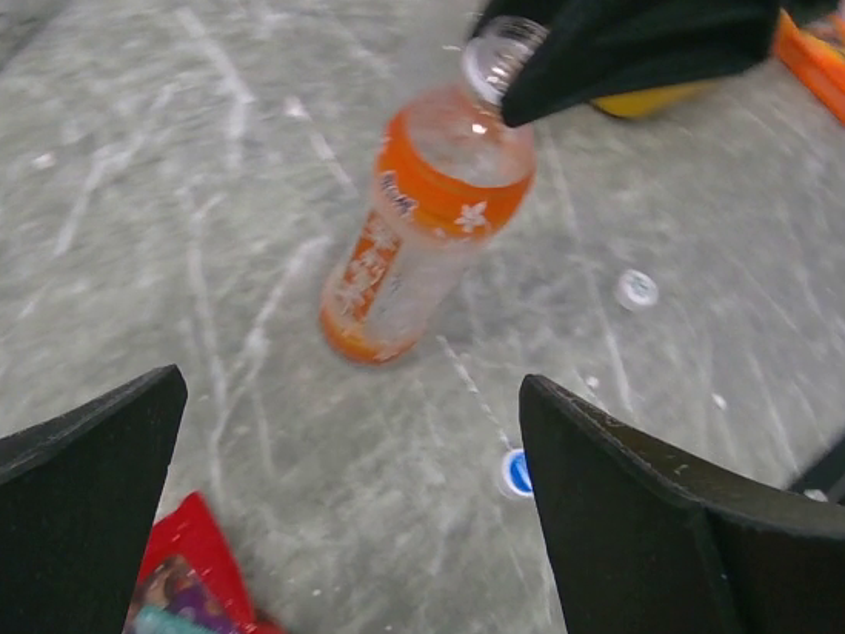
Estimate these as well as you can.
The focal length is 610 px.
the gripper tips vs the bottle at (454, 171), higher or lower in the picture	Lower.
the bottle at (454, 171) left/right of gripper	Right.
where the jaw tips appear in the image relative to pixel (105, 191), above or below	Below.
